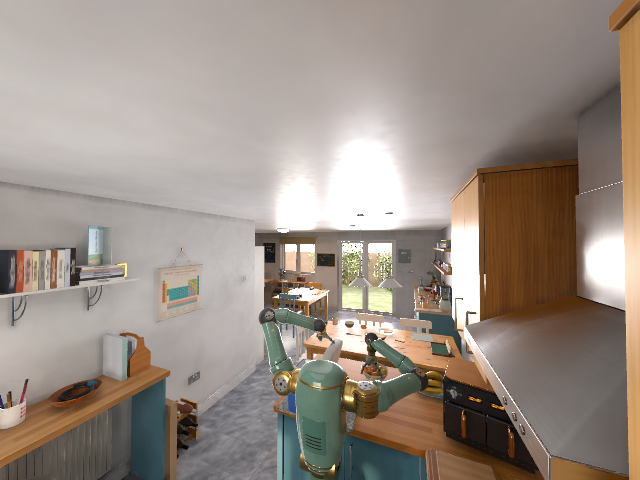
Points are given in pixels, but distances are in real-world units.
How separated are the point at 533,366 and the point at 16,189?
256.4 cm

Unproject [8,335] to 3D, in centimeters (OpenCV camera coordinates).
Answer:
(-185.9, 57.0, 138.0)

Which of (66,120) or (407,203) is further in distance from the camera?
(407,203)

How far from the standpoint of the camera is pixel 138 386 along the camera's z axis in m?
1.647

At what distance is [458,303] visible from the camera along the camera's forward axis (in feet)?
4.352

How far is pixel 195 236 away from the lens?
2581mm

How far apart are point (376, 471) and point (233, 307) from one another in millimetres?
2412

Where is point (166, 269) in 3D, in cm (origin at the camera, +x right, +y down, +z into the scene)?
(-150.3, 28.9, 226.5)

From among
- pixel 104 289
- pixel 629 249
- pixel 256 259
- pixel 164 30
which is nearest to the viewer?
pixel 629 249

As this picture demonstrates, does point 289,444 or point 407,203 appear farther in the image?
point 407,203

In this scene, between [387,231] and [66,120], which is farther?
[387,231]

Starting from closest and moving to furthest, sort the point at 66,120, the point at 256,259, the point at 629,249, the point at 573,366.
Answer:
1. the point at 629,249
2. the point at 573,366
3. the point at 66,120
4. the point at 256,259

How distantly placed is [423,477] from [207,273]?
2.552 m

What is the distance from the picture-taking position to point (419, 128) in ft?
2.387

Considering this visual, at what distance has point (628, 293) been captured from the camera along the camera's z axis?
11.32 inches

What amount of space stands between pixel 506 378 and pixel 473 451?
3.249 feet

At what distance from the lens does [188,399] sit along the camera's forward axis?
249.0 centimetres

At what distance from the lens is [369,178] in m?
1.282

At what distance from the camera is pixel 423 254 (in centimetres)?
584.0

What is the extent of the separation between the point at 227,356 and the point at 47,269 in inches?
84.86

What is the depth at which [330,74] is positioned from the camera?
0.497m

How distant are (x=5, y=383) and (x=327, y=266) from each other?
5777 millimetres

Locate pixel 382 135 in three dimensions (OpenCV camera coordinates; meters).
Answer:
(0.209, -0.350, 0.775)
